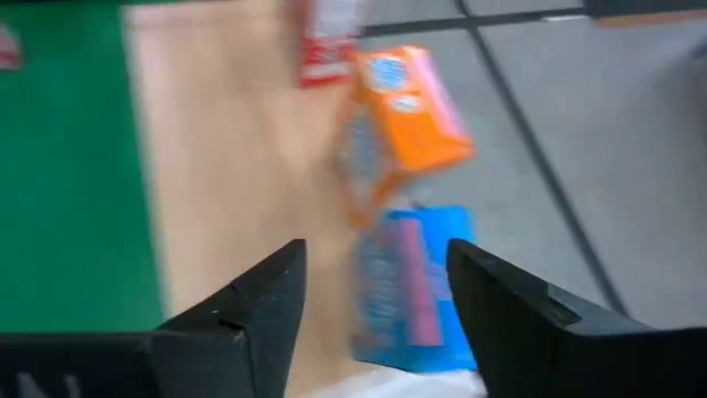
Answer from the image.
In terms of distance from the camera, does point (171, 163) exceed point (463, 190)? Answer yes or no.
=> no
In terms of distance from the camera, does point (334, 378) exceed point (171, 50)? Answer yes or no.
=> no
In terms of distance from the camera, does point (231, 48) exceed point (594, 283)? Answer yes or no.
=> no
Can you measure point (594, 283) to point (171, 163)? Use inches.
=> 61.0 in
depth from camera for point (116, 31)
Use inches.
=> 18.9 in
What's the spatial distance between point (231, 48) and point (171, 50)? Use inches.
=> 2.0 in
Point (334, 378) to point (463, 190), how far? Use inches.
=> 48.7 in
